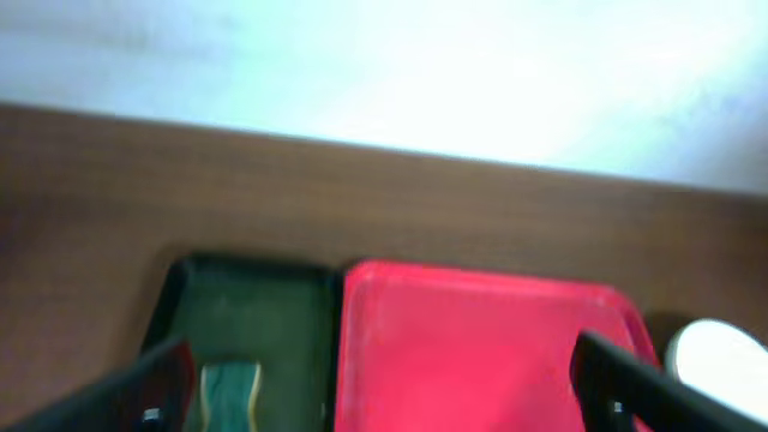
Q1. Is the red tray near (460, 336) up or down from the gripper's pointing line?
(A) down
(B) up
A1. A

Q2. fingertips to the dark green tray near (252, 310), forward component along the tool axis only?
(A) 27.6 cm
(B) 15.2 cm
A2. A

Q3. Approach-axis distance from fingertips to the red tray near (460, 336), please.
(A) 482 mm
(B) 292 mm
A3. B

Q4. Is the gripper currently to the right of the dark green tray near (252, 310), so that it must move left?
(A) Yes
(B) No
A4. A

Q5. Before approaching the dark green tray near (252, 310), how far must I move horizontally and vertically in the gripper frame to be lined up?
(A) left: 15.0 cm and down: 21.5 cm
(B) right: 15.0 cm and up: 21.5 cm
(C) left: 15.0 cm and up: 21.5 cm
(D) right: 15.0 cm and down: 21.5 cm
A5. A

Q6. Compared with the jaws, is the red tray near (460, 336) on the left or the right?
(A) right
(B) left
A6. A

